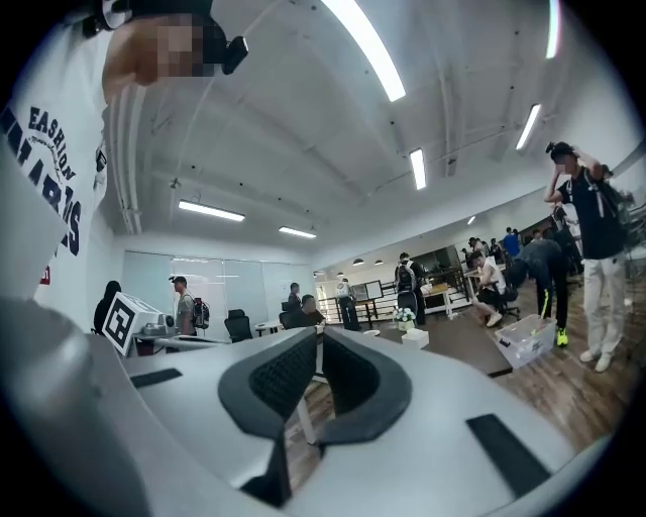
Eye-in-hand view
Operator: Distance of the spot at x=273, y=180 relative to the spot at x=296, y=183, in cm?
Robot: approximately 55.0 cm
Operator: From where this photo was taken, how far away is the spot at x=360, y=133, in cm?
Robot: approximately 233.7 cm
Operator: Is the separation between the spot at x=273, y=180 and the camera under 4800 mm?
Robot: yep
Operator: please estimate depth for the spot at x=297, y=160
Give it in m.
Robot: approximately 2.762 m
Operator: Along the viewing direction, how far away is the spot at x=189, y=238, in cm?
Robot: approximately 289.8 cm
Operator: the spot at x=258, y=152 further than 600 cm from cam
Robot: nope
